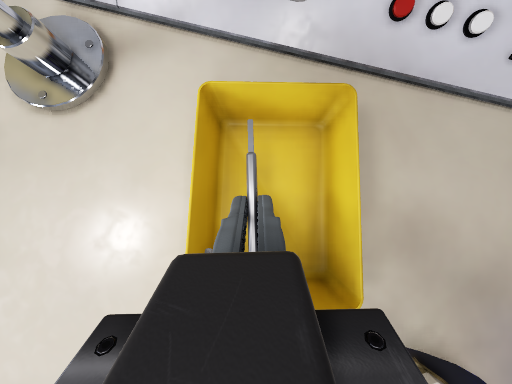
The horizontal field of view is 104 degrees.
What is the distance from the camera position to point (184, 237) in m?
0.26

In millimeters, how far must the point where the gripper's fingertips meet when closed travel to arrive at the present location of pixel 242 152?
122

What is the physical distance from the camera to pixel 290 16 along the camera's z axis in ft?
0.88

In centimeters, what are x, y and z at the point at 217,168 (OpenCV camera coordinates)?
(-5.0, -3.1, 26.4)

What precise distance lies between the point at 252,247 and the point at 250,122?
106 mm

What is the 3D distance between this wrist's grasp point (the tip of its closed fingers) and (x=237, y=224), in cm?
4.7

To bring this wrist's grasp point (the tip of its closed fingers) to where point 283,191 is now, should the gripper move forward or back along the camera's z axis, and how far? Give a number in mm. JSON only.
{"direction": "forward", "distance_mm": 95}

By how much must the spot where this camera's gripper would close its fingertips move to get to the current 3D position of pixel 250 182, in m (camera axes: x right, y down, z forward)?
(-0.002, -0.018, -0.002)

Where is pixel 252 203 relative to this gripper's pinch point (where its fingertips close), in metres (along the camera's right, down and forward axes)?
(0.000, -0.001, -0.004)

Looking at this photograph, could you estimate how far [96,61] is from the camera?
284 mm

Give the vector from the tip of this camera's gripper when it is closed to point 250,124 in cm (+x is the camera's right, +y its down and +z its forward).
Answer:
(-0.2, -7.0, 0.9)

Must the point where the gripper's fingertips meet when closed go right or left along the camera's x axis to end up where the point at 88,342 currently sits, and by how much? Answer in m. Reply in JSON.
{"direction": "left", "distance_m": 0.040}

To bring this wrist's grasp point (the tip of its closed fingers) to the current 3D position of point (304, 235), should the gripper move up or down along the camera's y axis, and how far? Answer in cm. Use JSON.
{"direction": "down", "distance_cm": 4.5}

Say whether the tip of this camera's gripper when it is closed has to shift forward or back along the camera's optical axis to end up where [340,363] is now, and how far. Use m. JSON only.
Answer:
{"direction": "back", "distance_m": 0.123}

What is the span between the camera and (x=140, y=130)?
28.2 cm

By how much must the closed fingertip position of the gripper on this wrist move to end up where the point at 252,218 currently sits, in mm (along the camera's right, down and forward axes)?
(0, 11, -6)

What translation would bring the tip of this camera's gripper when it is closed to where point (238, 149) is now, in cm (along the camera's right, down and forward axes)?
(-2.1, -6.8, 10.4)

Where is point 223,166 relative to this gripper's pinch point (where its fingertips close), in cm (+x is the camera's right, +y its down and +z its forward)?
(-4.1, -4.4, 10.1)
